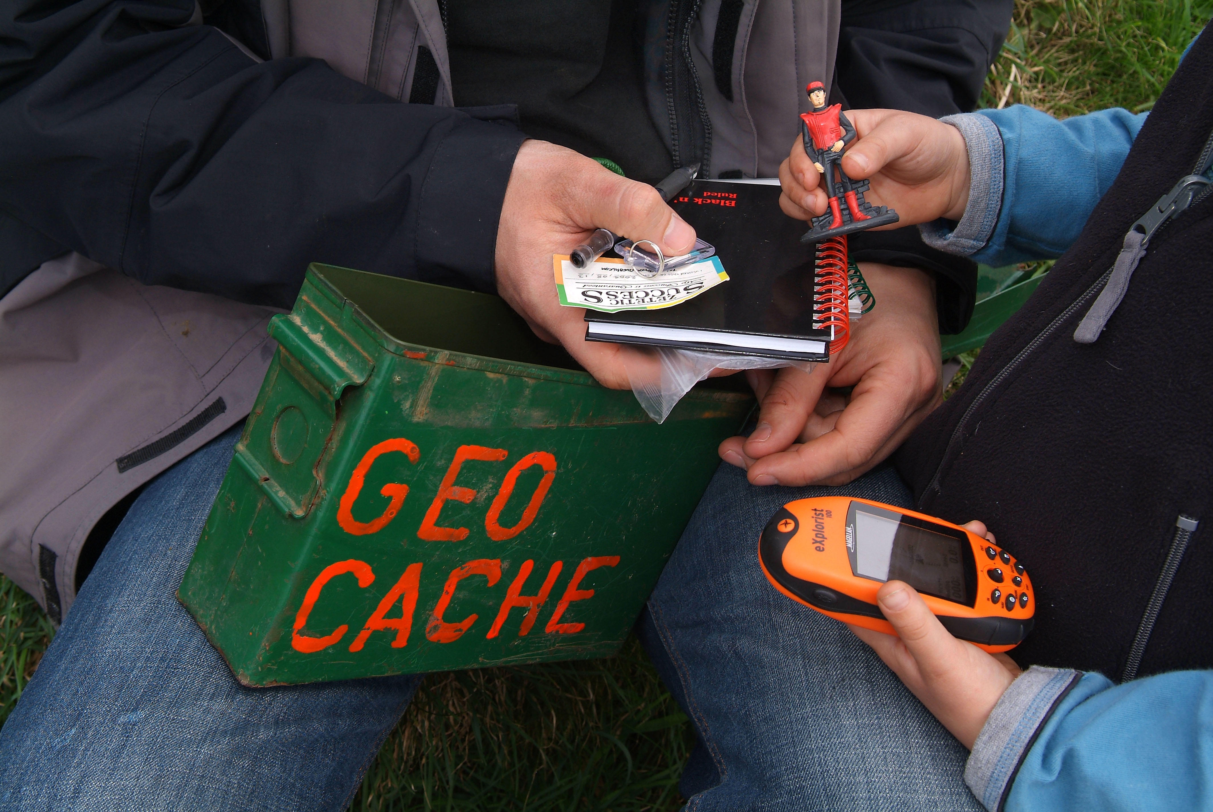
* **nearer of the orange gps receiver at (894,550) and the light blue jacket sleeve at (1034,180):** orange gps receiver
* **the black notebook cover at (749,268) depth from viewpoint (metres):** 0.49
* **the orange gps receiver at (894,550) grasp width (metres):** 0.05
